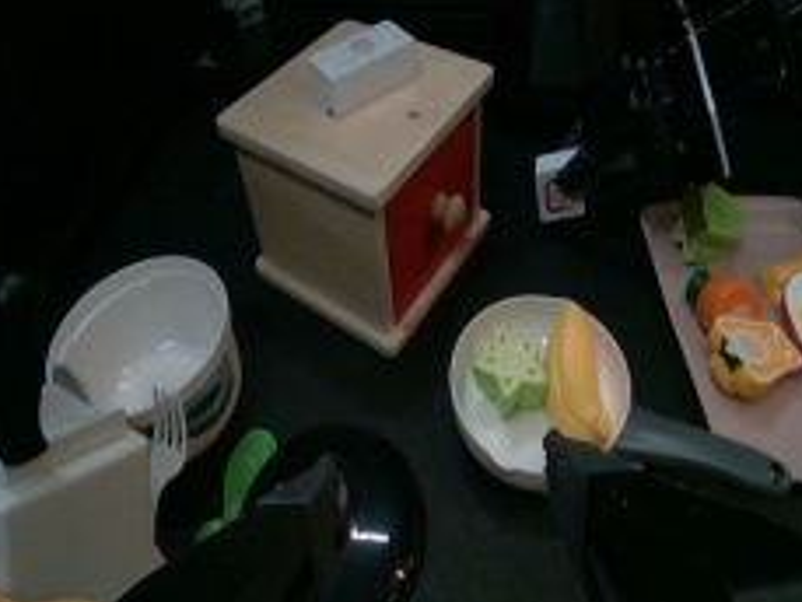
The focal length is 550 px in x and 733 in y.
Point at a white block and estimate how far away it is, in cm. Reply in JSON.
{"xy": [372, 61], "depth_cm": 38.6}
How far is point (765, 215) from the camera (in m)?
0.483
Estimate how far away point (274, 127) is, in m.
0.385
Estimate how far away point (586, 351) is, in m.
0.368
